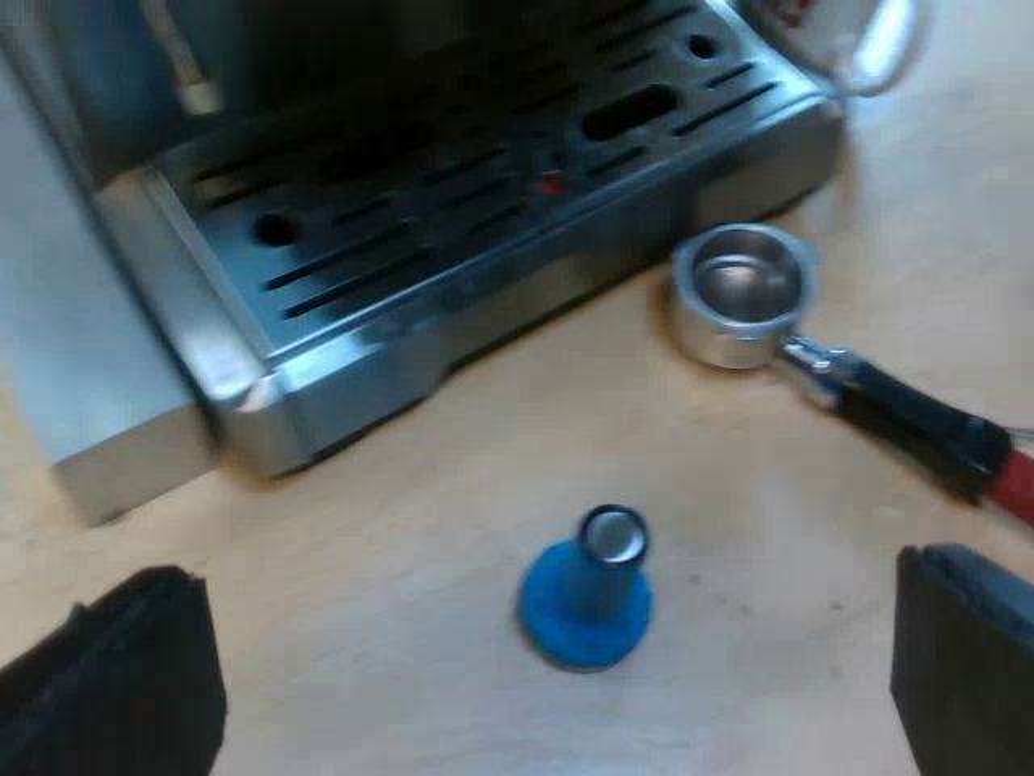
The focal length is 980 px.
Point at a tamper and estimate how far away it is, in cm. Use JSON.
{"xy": [585, 590], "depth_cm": 33.8}
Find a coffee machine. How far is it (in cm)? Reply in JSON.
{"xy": [453, 210], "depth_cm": 40.3}
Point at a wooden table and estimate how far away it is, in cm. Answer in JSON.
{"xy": [404, 485], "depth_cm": 39.9}
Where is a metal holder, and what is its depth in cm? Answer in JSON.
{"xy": [740, 291], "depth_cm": 44.2}
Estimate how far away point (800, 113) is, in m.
0.45
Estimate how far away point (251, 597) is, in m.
0.37
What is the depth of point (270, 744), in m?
0.34
